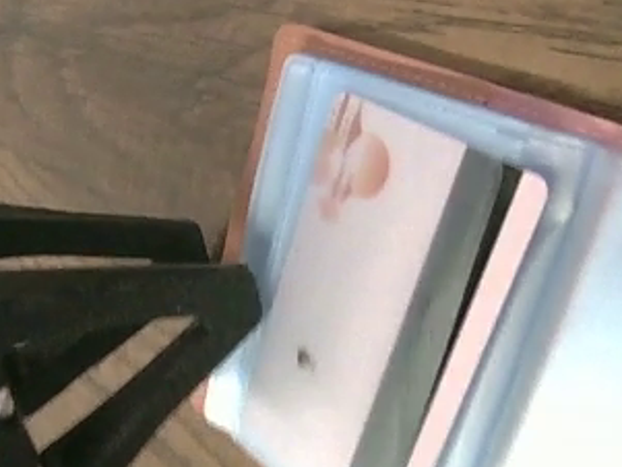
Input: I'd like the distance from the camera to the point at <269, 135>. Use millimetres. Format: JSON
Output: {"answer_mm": 191}
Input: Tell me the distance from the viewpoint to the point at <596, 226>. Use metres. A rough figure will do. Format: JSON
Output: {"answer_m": 0.14}
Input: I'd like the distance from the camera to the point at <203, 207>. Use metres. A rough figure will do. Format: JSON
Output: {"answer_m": 0.22}
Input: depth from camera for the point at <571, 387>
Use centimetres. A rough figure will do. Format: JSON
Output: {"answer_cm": 14}
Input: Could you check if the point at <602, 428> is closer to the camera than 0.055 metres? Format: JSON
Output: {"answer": false}
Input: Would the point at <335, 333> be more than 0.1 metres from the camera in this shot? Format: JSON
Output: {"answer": true}
